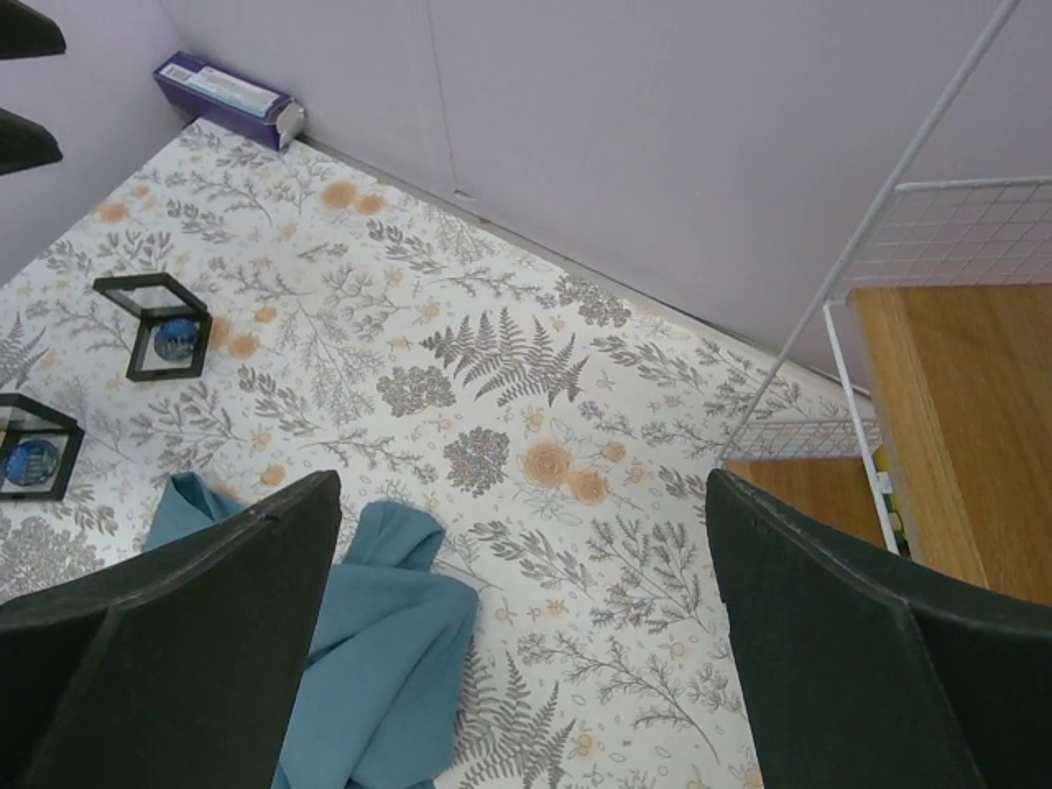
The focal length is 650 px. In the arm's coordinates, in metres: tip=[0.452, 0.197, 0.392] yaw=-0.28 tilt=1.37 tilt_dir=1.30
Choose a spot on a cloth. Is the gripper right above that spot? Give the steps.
Cloth: pixel (370, 724)
Where the gripper would land: (559, 666)
Gap right in the image ~ -0.120 m
Gap up in the image ~ -0.041 m
Image right, in the arm's axes = (cos(yaw), sin(yaw)) = (cos(-0.28), sin(-0.28)) = (0.961, -0.276)
Image up, in the arm's axes = (-sin(yaw), cos(yaw)) = (0.276, 0.961)
Move = gap right * image right + gap up * image up = -0.120 * (0.961, -0.276) + (-0.041) * (0.276, 0.961) = (-0.127, -0.006) m
Target = tip + move = (0.452, 0.197) + (-0.127, -0.006) = (0.325, 0.191) m
Length of the move = sqrt((-0.127)**2 + (-0.006)**2) = 0.127 m
Lined up (within 0.02 m)? 0.127 >= 0.02, so no
